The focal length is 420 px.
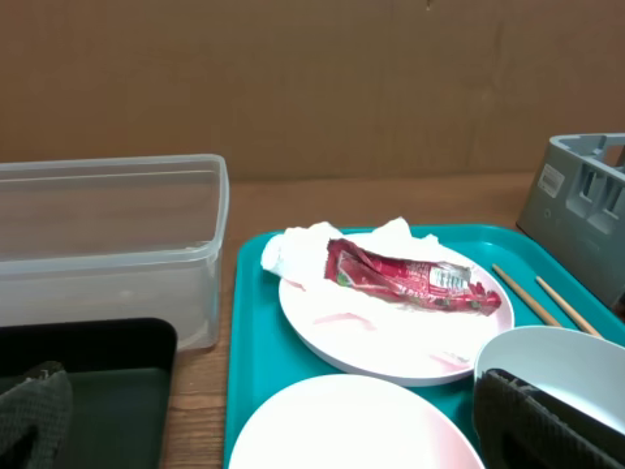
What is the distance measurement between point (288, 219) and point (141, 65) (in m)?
0.275

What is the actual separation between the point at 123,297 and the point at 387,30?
454 millimetres

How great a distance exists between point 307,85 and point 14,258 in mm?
404

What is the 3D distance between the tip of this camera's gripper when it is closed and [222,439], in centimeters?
19.3

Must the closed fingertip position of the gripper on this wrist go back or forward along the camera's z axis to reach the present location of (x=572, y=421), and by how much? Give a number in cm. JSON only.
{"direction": "back", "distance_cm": 2.2}

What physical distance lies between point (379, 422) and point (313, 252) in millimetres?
178

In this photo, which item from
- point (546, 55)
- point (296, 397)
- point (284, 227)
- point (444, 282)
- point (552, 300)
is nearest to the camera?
point (296, 397)

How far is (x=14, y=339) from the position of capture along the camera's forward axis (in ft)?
0.893

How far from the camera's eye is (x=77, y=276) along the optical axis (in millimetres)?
258

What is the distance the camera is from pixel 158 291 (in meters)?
0.276

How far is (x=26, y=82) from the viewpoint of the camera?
0.518m

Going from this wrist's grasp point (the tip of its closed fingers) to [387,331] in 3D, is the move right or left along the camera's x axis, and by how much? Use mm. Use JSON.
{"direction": "right", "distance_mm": 67}

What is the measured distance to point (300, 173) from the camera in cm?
62.6

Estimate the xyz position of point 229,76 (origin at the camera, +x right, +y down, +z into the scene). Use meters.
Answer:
(-0.108, -0.206, 0.543)

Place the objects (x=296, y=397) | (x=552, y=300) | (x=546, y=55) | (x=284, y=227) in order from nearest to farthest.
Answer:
1. (x=296, y=397)
2. (x=552, y=300)
3. (x=284, y=227)
4. (x=546, y=55)

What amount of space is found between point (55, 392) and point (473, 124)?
0.629 m

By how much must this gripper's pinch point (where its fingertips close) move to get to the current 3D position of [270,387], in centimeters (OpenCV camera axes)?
(-2.0, 7.2, 19.5)

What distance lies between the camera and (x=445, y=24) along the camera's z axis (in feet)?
1.776

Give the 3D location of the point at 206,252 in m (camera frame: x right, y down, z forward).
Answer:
(-0.069, 0.011, 0.268)

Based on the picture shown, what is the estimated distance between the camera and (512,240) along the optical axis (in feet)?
1.530

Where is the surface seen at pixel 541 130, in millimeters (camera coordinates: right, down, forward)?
(325, -148, 632)

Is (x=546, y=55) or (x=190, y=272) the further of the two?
(x=546, y=55)

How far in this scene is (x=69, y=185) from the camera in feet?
1.331

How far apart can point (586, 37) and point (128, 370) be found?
659mm

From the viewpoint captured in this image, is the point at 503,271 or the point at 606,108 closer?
the point at 503,271

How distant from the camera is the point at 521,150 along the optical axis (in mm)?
645

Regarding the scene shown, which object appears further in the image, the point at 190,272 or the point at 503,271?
the point at 503,271
